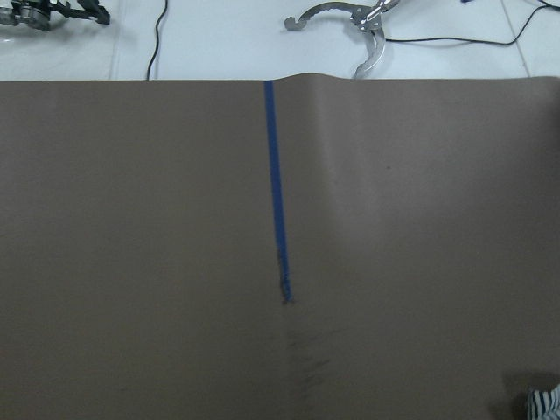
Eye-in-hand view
How far into the scene is pixel (303,66), counting from the camera?
1. 599 mm
2. 1801 mm
3. 3122 mm
4. 1039 mm
-> 1. 599 mm
How far into the scene is pixel (49,39), counting from the camera?
1. 398 mm
2. 1284 mm
3. 869 mm
4. 588 mm
-> 4. 588 mm
How far into the scene is pixel (471,328), counting from the camera?
1. 373 mm
2. 201 mm
3. 108 mm
-> 1. 373 mm
How far into the scene is pixel (17,33), counting from the camera?
1. 330 mm
2. 590 mm
-> 2. 590 mm
How far into the scene is pixel (307,147), counting from the camera?
1. 1186 mm
2. 716 mm
3. 432 mm
4. 1964 mm
-> 3. 432 mm
How far into the scene is pixel (171,286), counting from the camera?
1. 219 mm
2. 373 mm
3. 636 mm
4. 1085 mm
-> 2. 373 mm
Checking: how far is pixel (49,39) from pixel (307,147)?
1. 951 mm
2. 436 mm
-> 2. 436 mm
Let me know the depth of pixel (450,390).
1. 594 mm
2. 353 mm
-> 2. 353 mm
